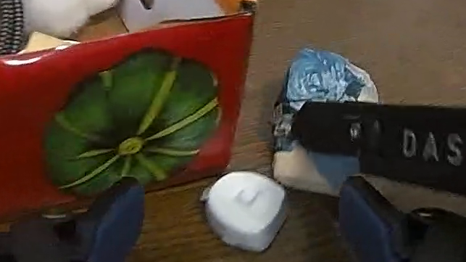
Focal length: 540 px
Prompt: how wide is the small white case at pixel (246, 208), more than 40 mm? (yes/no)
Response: no

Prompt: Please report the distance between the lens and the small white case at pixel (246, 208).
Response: I'd say 17.8 cm.

